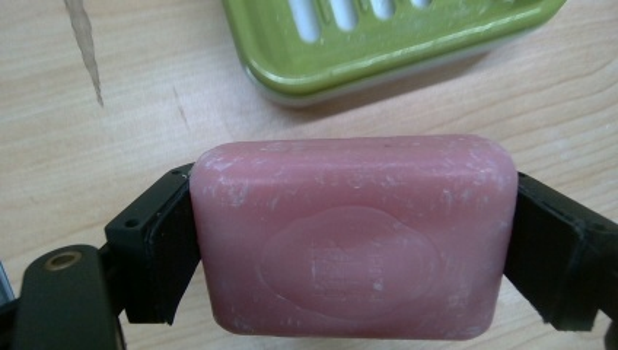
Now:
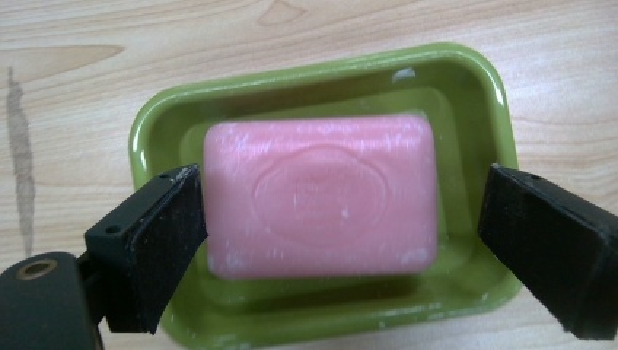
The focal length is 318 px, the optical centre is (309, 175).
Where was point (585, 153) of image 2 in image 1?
out of view
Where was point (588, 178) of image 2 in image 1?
out of view
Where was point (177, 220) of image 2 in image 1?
on the gripper
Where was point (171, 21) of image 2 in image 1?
out of view
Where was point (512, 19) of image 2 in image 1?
out of view
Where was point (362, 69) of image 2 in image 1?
out of view
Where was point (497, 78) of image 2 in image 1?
out of view
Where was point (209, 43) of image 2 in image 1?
out of view
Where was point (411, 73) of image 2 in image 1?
out of view
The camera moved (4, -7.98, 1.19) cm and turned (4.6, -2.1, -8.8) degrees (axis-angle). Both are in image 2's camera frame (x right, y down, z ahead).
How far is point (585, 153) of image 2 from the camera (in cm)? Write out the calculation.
Same point in image 1: out of view, so can't triangulate
Depth ≈ 14.0 cm
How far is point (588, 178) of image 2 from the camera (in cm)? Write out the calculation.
Same point in image 1: out of view, so can't triangulate
Depth ≈ 14.0 cm
